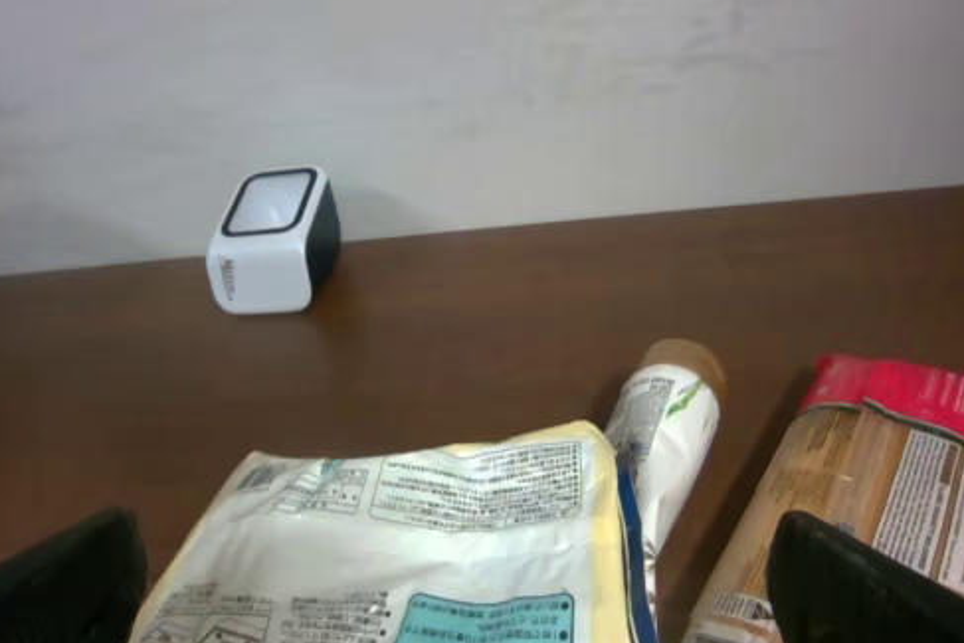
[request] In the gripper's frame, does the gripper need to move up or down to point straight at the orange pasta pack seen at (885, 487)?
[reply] down
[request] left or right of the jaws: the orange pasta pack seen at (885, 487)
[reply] right
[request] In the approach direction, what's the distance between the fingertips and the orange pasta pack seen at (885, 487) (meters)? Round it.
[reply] 0.14
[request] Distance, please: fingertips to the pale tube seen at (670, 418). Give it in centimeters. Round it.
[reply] 22
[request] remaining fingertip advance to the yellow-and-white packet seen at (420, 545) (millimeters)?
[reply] 114
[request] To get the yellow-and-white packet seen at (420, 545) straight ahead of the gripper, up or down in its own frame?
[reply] down
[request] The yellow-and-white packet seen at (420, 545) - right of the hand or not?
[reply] No.
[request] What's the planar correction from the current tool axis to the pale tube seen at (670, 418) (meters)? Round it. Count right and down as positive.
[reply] 0.10, 0.09
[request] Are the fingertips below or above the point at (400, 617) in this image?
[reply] Above.
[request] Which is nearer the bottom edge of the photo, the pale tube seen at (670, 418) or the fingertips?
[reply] The fingertips.
